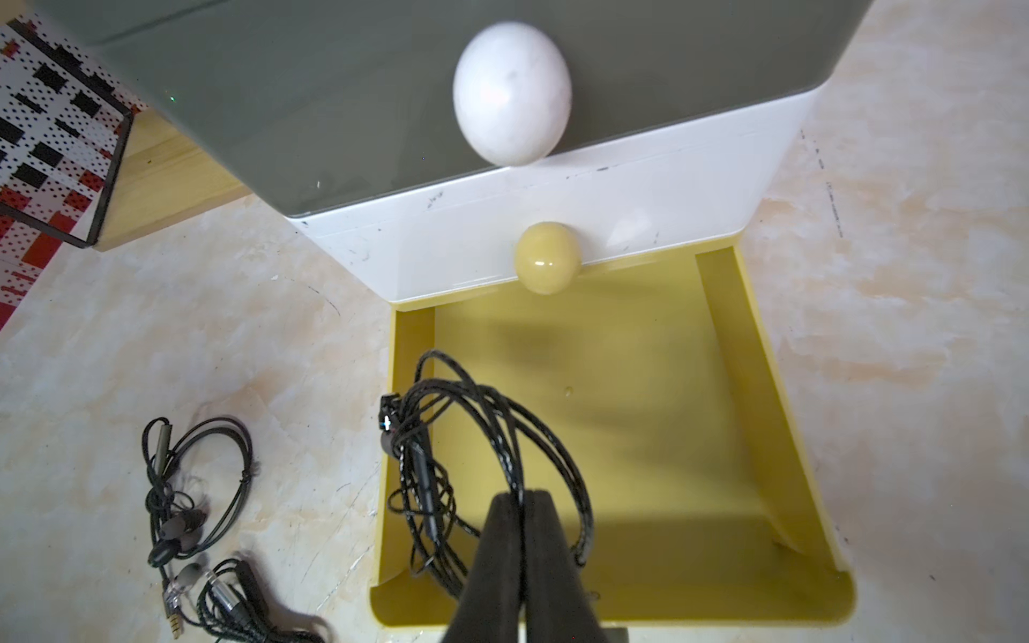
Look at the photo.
- Is the measured width of the yellow knob below 0.04 m?
A: No
B: Yes
- B
- On the screen, to get to the yellow knob, which vertical direction does the pulled-out mustard plastic bottom tier need to take?
A: down
B: up
- B
- Destination is the pulled-out mustard plastic bottom tier. Moving the yellow knob there: closer to the camera or farther from the camera?
A: farther
B: closer
- A
